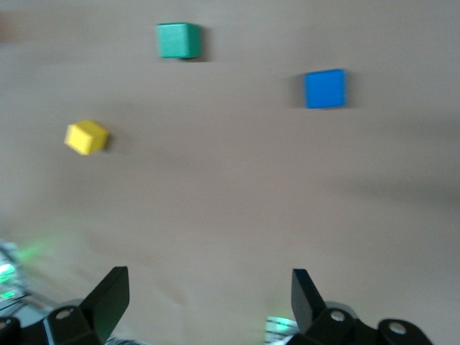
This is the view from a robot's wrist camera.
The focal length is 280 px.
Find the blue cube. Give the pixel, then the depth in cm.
(324, 89), 39.2cm

